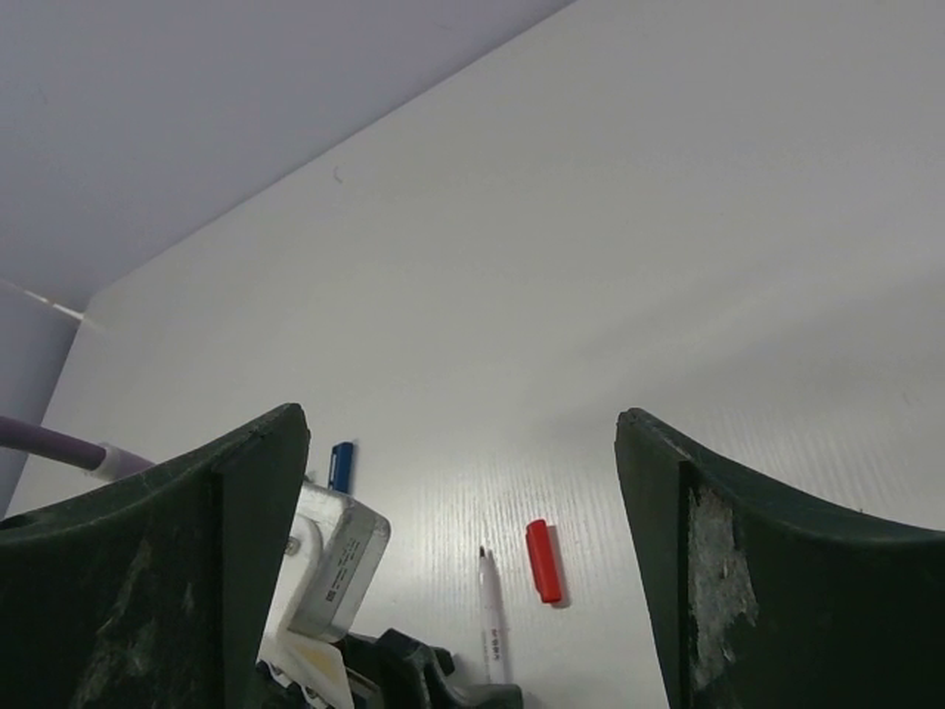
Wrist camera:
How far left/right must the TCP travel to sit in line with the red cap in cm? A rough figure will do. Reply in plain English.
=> For the fingers to line up with the red cap, the hand should shift 3 cm right.
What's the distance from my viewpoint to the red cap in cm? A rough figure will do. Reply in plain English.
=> The depth of the red cap is 31 cm.
